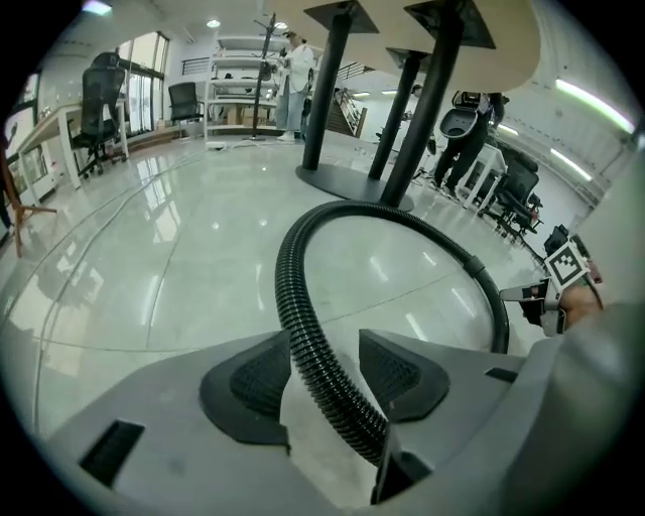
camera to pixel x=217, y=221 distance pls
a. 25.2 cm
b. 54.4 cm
a
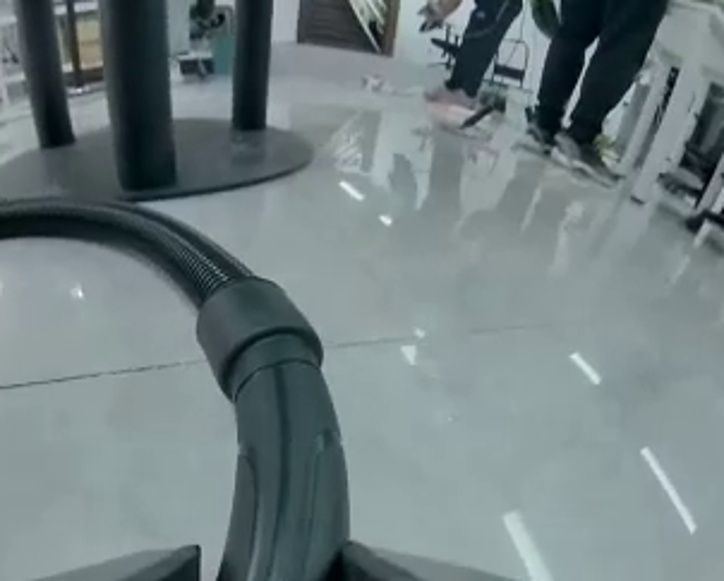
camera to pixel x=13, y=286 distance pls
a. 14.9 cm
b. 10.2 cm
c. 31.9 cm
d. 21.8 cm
d
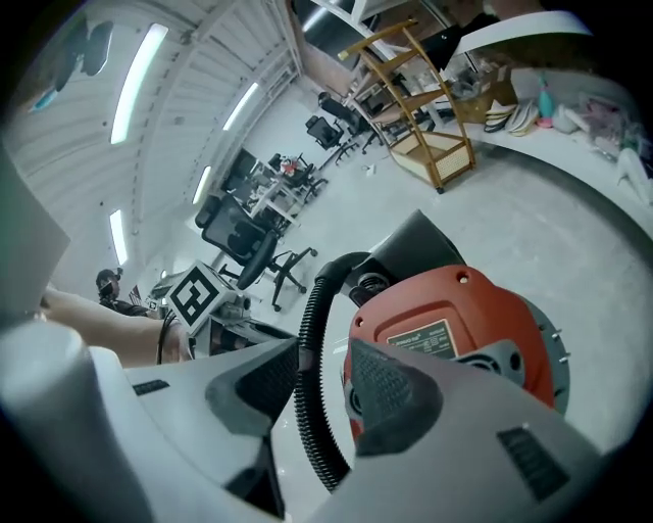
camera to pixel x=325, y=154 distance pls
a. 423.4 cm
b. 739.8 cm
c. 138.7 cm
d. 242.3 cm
a
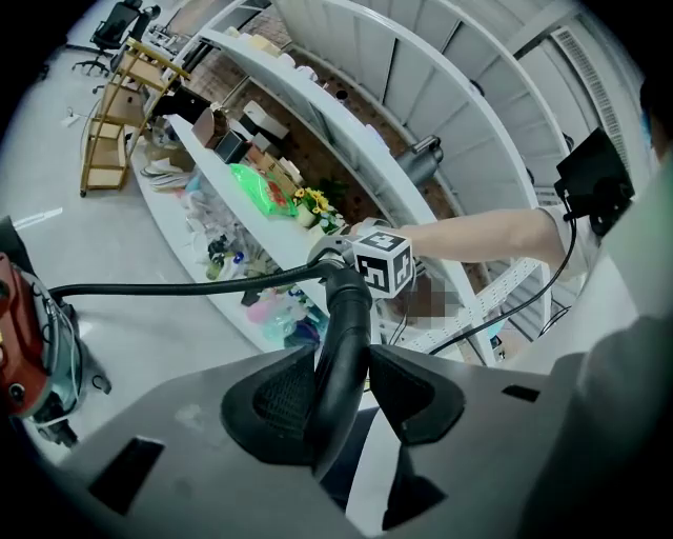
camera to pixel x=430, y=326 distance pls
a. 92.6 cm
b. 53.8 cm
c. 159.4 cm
b
